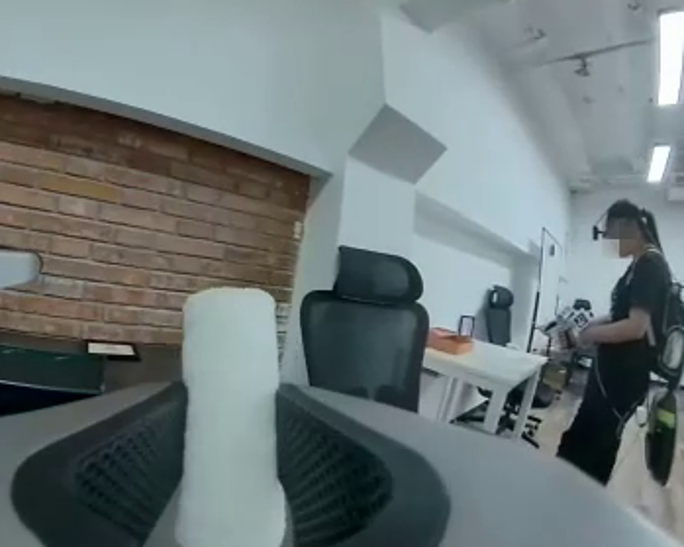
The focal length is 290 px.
How far off is the office chair near 367,324 from whoever took this picture? Answer "N/A" if you can't see it.

95cm

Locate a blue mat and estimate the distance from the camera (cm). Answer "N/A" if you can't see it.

N/A

Compared with pixel 130,195, is pixel 267,32 farther from the camera?

yep

Ranking pixel 365,22 and pixel 275,397 by distance from the camera, which comes out farther?

pixel 365,22

